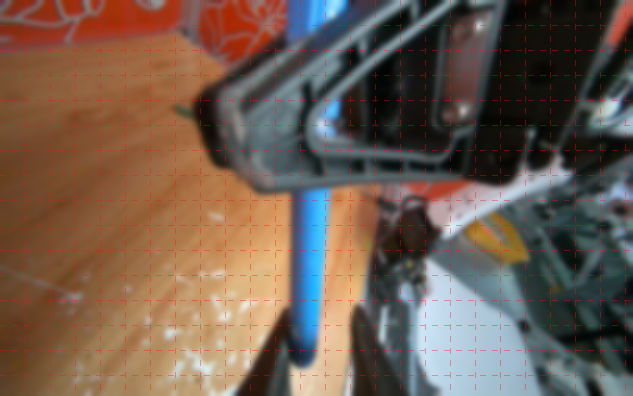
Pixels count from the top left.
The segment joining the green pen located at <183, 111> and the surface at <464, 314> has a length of 30 in.
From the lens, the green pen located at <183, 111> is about 18 in away.
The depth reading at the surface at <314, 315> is 3 in.
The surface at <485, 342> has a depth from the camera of 20 in.
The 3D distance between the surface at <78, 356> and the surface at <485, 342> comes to 28 in.
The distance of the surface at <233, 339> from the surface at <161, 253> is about 6 in.
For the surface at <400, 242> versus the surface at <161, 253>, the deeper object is the surface at <400, 242>.
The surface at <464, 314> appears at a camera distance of 21 in.
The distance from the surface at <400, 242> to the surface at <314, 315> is 17 in.
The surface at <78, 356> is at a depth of 9 in.
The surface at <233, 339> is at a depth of 11 in.
